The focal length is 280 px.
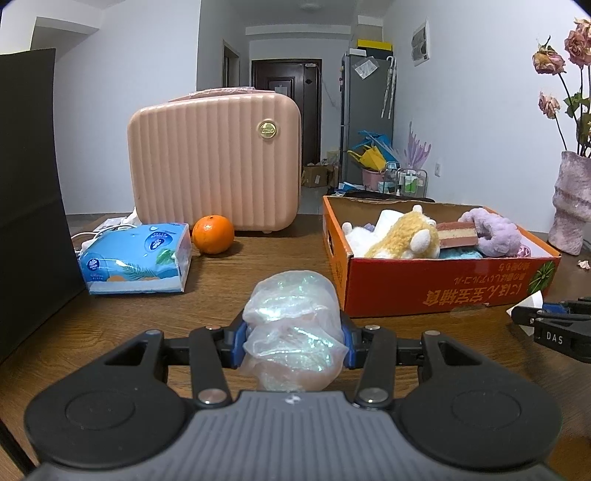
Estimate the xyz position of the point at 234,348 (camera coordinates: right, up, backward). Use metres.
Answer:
(-0.023, -0.039, -0.102)

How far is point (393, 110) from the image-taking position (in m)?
2.58

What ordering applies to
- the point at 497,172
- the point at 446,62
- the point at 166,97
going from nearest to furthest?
1. the point at 497,172
2. the point at 446,62
3. the point at 166,97

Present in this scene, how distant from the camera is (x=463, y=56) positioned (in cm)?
109.2

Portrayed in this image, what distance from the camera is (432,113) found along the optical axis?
5.500ft

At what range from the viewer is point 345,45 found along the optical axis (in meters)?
3.60

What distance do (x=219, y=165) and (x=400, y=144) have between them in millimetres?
2521

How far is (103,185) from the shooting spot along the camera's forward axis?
260.8 centimetres

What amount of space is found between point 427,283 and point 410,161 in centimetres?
231.0

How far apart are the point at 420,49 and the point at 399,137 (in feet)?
3.22

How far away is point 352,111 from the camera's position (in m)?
2.64

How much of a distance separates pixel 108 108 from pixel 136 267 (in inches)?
121.82

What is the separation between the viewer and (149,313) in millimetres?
270

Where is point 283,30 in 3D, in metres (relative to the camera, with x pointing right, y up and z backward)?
(-0.176, 3.439, -3.402)

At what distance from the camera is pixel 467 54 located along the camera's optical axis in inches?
40.88

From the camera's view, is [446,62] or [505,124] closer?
[505,124]

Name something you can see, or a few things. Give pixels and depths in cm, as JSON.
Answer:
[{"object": "crumpled bag", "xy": [294, 332], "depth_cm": 10.9}, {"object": "suitcase", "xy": [214, 162], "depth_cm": 41.2}]

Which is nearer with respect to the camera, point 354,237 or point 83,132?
point 354,237
